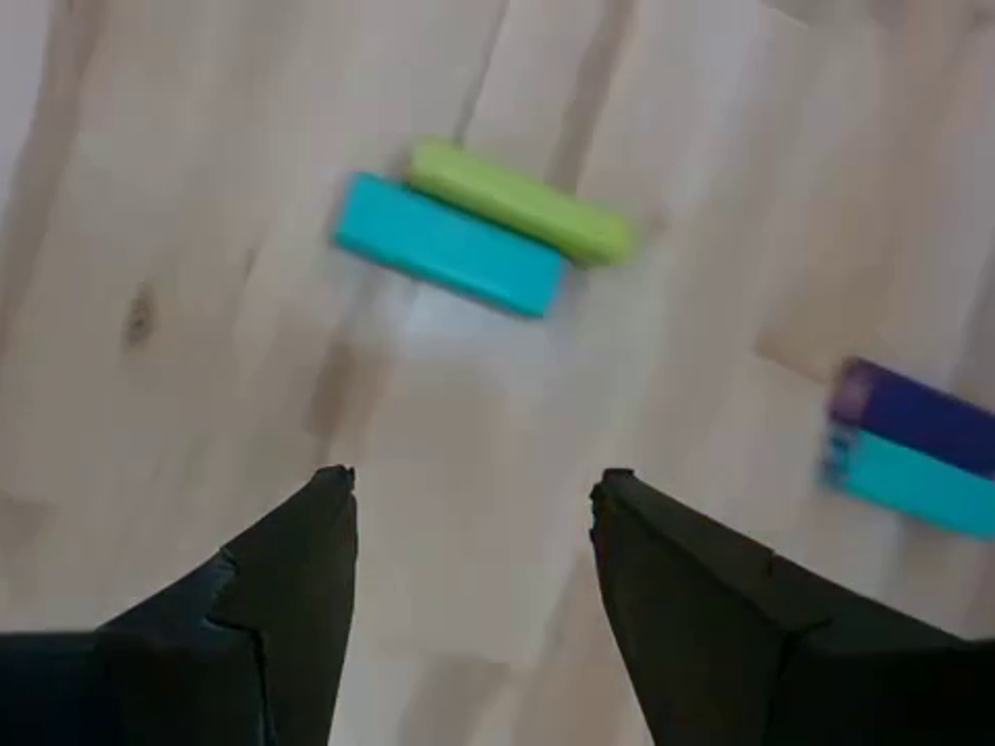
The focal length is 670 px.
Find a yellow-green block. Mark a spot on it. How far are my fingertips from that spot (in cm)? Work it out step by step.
Where the fingertips would meet: at (478, 497), depth ≈ 11.0 cm
Yellow-green block: at (496, 193), depth ≈ 21.3 cm
Forward = object depth − fingertip depth = 21.3 − 11.0 = 10.3 cm
Right of the fingertips ≈ 1.5 cm
Down from the fingertips ≈ -7.8 cm
Total distance = √(forward² + right² + down²) = √(10.3² + 1.5² + (-7.8)²) = 13.0 cm
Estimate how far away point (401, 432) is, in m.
0.237
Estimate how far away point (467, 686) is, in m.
0.251
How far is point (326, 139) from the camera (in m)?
0.224
